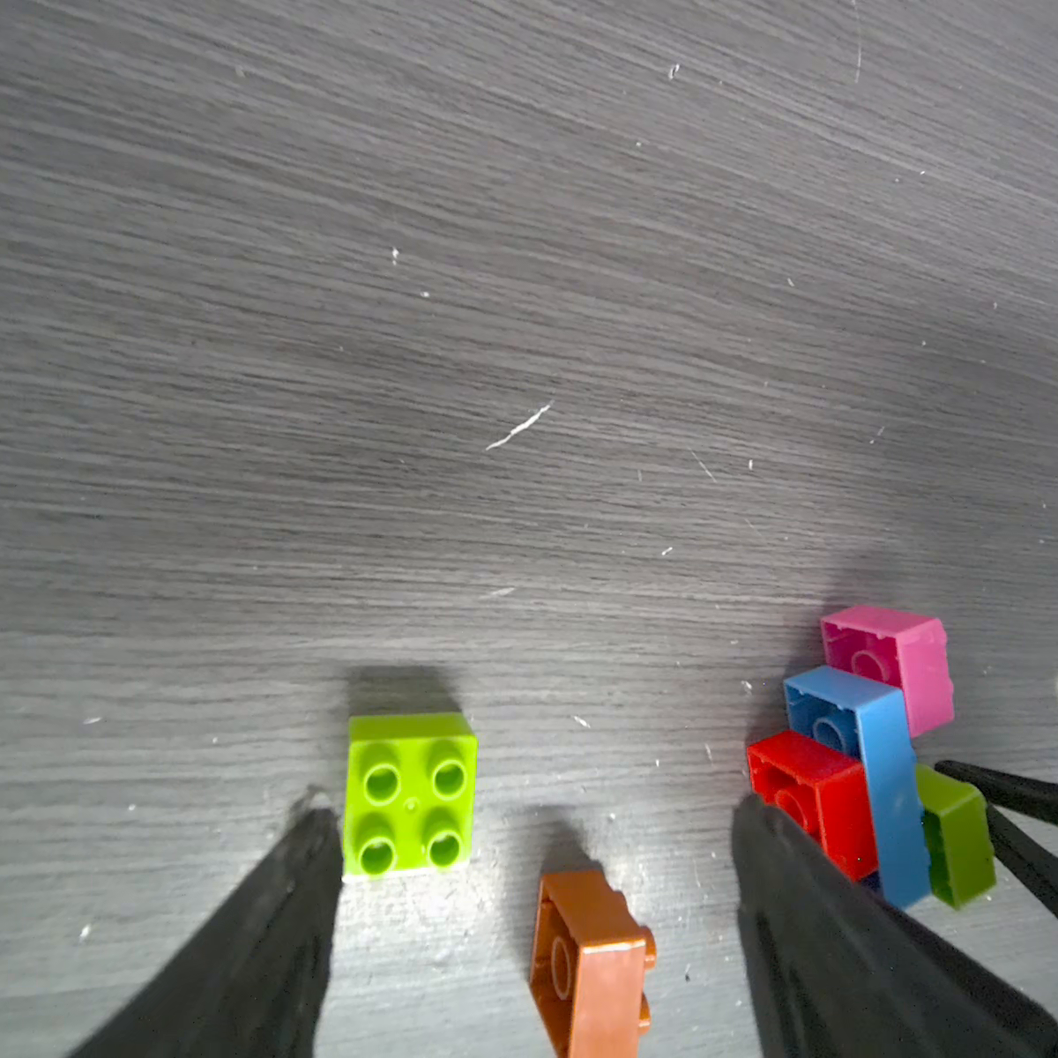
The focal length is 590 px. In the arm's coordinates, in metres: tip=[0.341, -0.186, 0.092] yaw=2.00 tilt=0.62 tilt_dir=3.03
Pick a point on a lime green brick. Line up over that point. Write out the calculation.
Lime green brick: at (412, 795)
Spot straight below the gripper: (454, 746)
Offset right in the picture ~ -0.010 m
Offset up in the picture ~ -0.010 m
Picture right, in the arm's axes = (cos(yaw), sin(yaw)) = (cos(2.00), sin(2.00)) = (-0.416, 0.909)
Picture up, in the arm's axes = (-sin(yaw), cos(yaw)) = (-0.909, -0.416)
Move = offset right * picture right + offset up * picture up = -0.010 * (-0.416, 0.909) + (-0.010) * (-0.909, -0.416) = (0.013, -0.005) m
Target = tip + move = (0.341, -0.186) + (0.013, -0.005) = (0.354, -0.191) m
Length of the move = sqrt(0.013**2 + (-0.005)**2) = 0.014 m
Lined up before the move (within 0.02 m)? 0.014 < 0.02, so yes
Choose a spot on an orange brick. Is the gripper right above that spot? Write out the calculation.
Orange brick: at (589, 972)
Spot straight below the gripper: (454, 746)
Offset right in the picture ~ 0.031 m
Offset up in the picture ~ -0.052 m
Picture right, in the arm's axes = (cos(yaw), sin(yaw)) = (cos(2.00), sin(2.00)) = (-0.416, 0.909)
Picture up, in the arm's axes = (-sin(yaw), cos(yaw)) = (-0.909, -0.416)
Move = offset right * picture right + offset up * picture up = 0.031 * (-0.416, 0.909) + (-0.052) * (-0.909, -0.416) = (0.034, 0.050) m
Target = tip + move = (0.341, -0.186) + (0.034, 0.050) = (0.375, -0.136) m
Length of the move = sqrt(0.034**2 + 0.050**2) = 0.060 m
Lined up (within 0.02 m)? 0.060 >= 0.02, so no
